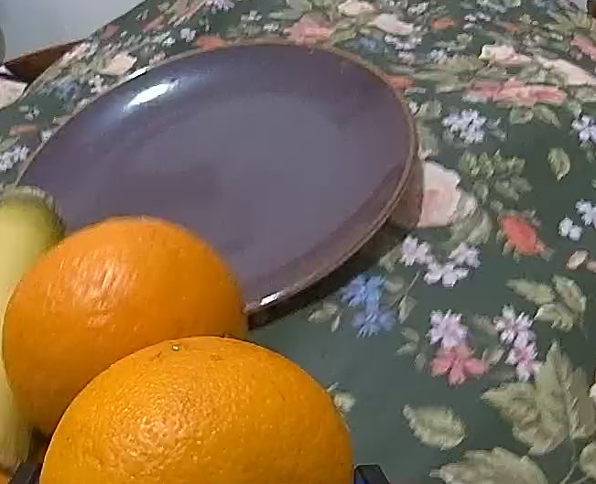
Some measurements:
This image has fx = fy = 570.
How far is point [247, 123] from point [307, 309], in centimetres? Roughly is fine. About 12 centimetres
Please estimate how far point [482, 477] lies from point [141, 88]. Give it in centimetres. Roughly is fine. About 27 centimetres
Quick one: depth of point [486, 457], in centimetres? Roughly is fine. About 14 centimetres
